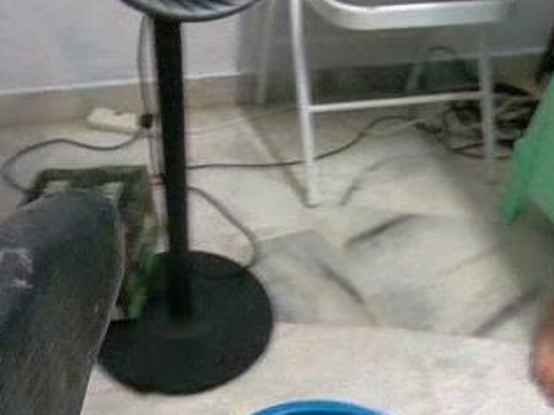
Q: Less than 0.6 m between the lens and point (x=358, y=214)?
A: no
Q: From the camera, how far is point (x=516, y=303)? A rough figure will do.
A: Looks like 1.2 m.
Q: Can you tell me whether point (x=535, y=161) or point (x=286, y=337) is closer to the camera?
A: point (x=286, y=337)
